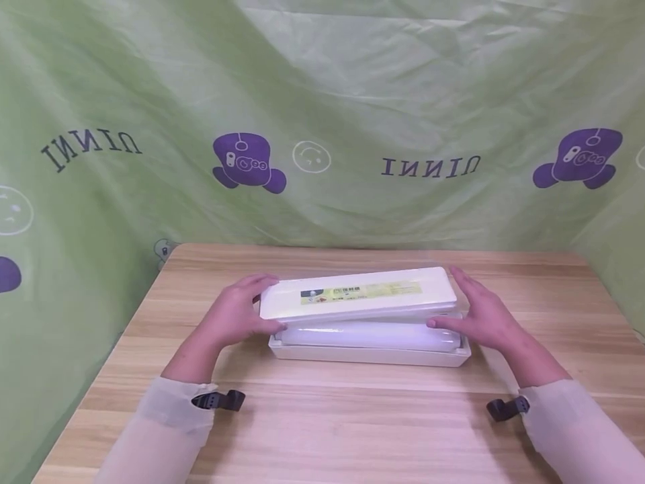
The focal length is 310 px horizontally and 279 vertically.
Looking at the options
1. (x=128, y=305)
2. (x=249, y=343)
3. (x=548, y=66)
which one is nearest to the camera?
(x=548, y=66)

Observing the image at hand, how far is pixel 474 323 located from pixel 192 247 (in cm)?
66.1

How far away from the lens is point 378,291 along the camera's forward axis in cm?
53.3

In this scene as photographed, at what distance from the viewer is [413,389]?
1.745 feet

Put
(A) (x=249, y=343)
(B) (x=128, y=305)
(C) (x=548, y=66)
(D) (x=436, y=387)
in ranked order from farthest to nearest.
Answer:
1. (B) (x=128, y=305)
2. (A) (x=249, y=343)
3. (D) (x=436, y=387)
4. (C) (x=548, y=66)

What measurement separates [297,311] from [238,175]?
0.985ft

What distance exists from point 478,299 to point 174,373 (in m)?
0.46

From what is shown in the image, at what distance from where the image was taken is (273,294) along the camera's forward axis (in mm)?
541

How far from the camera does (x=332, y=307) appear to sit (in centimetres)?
53.0

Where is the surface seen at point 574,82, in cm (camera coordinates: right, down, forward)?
(37.9, -26.6, 44.5)

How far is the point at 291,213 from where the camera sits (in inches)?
26.94

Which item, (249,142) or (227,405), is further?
(249,142)

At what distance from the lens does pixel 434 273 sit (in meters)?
0.56

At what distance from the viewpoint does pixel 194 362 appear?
17.55 inches

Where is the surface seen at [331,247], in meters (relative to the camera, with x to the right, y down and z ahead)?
(0.023, 0.014, 0.778)

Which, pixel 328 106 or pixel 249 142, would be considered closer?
pixel 328 106

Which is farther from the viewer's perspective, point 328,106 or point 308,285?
point 308,285

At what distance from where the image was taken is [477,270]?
699mm

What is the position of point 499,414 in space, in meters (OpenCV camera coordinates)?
(0.252, 0.273, 0.429)

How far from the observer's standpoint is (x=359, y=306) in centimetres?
52.6

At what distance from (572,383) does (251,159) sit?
61.0cm

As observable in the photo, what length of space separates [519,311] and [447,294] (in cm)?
20.9

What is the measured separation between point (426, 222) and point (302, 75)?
407 mm
